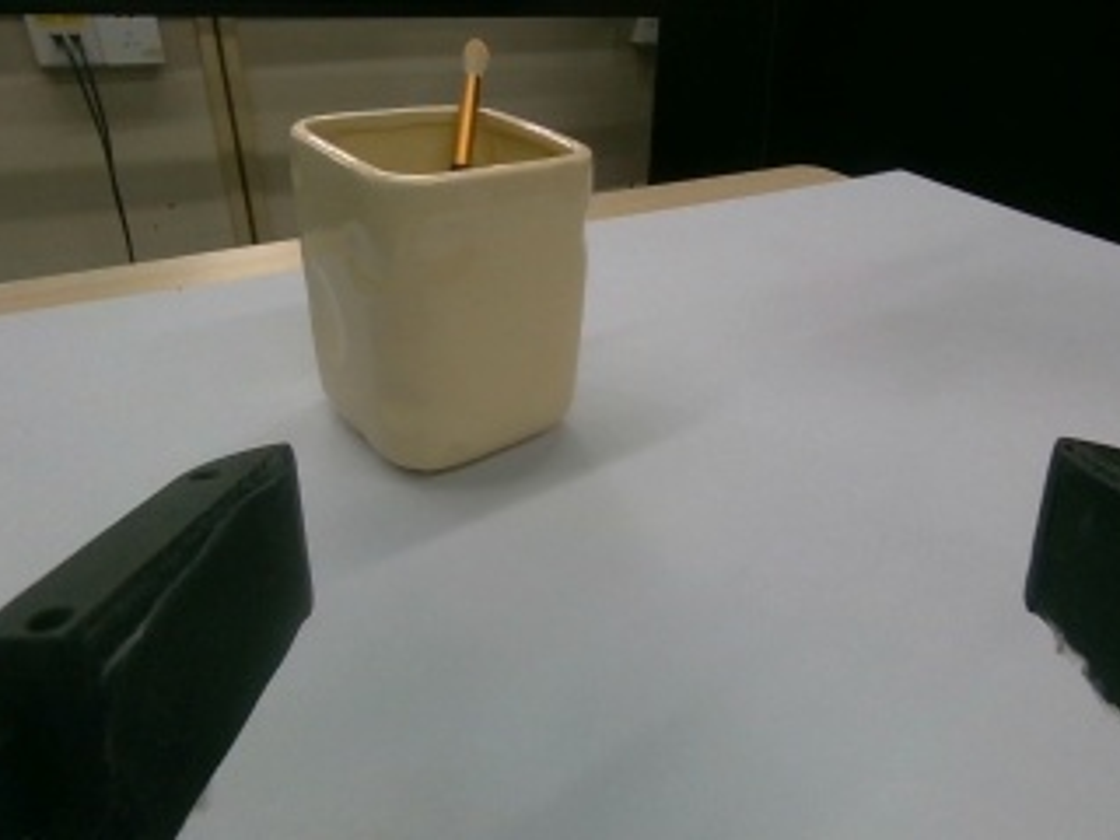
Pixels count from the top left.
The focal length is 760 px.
### How long is the cup near (x=446, y=253) at its longest point?
(A) 63 mm (B) 137 mm
B

